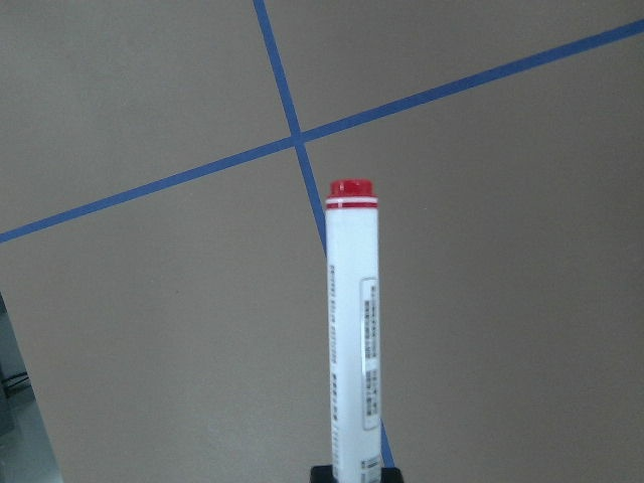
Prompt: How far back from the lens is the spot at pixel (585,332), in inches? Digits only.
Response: 16.3

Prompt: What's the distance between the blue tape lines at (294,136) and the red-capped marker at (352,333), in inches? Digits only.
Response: 13.7

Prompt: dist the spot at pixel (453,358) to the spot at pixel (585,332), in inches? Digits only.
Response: 4.6

